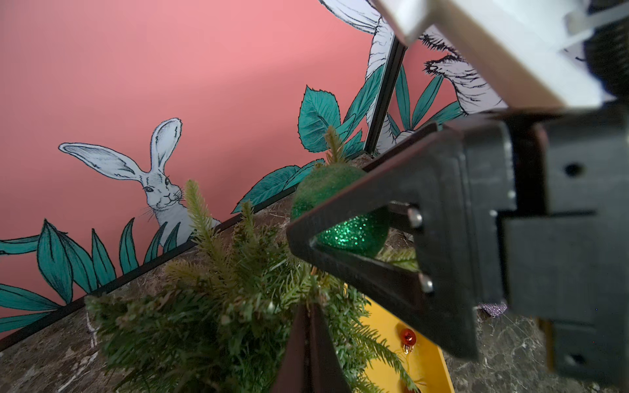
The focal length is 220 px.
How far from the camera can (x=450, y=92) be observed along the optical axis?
57.1 centimetres

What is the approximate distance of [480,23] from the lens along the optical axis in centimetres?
6.9

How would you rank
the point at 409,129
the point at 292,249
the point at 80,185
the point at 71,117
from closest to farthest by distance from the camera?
the point at 292,249 → the point at 71,117 → the point at 80,185 → the point at 409,129

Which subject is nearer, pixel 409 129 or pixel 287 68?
pixel 287 68

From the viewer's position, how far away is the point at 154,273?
1.634 feet

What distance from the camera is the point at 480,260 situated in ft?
0.200

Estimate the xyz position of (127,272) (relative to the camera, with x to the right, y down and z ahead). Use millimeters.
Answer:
(-431, 181, 522)

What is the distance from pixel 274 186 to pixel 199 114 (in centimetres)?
28.9

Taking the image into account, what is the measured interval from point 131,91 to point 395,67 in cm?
64.1

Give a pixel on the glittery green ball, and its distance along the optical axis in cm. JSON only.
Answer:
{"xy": [351, 235], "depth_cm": 10.3}

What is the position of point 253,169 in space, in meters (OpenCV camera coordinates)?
(-0.148, -0.054, 0.585)

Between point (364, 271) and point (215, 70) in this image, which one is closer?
point (364, 271)

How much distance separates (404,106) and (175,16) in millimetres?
619

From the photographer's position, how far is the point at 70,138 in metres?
0.336

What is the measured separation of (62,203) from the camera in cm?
37.4

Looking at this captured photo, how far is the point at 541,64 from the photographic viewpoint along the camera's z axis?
6.3 centimetres

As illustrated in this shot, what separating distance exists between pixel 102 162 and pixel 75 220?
0.121 metres

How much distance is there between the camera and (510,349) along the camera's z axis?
42.9 centimetres
